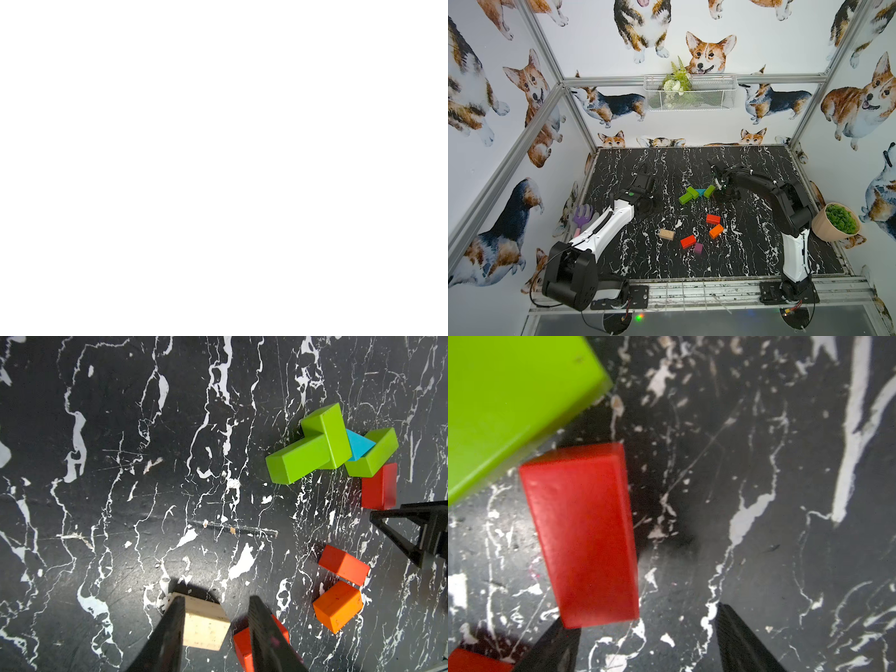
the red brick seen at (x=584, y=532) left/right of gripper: left
